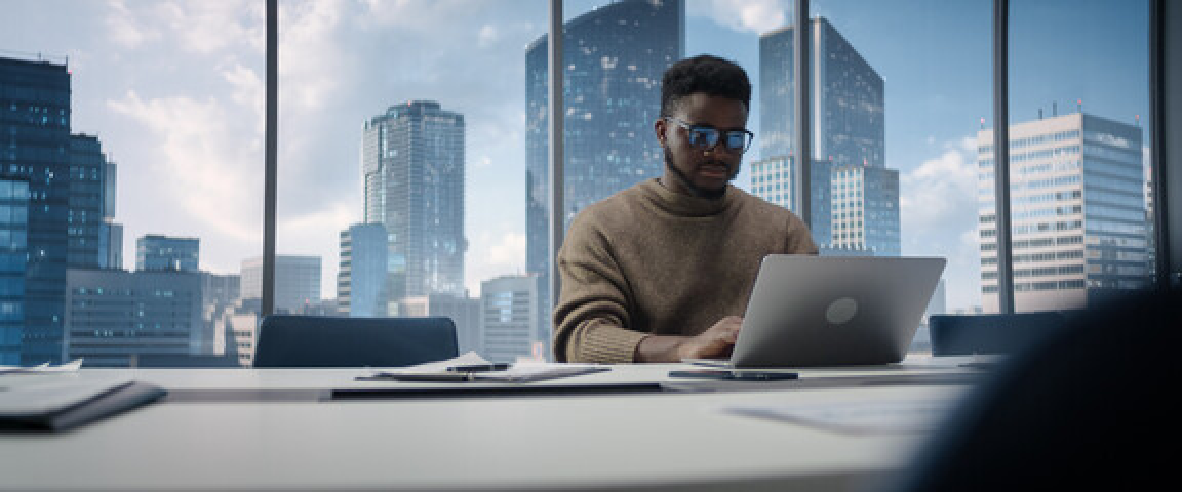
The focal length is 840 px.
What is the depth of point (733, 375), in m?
1.291
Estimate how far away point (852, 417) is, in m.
0.712
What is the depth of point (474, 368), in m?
1.388
